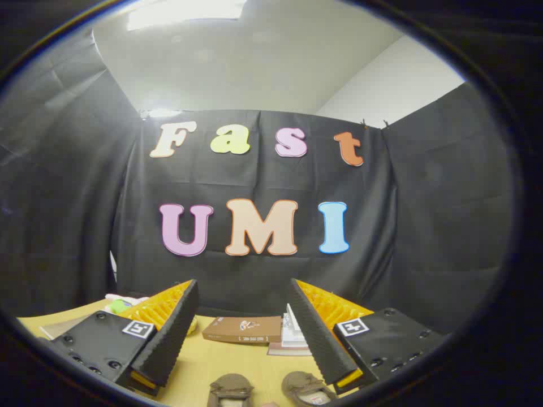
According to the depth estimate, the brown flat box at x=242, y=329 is 19 inches from the camera.
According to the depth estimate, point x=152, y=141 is 41 inches from the camera.
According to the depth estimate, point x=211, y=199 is 38 inches from the camera.
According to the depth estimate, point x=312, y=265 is 34 inches from the camera.
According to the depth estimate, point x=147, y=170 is 39 inches from the camera.
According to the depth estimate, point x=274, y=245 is 35 inches from the camera.
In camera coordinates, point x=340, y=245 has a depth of 36 inches.
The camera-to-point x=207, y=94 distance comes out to 63 inches.
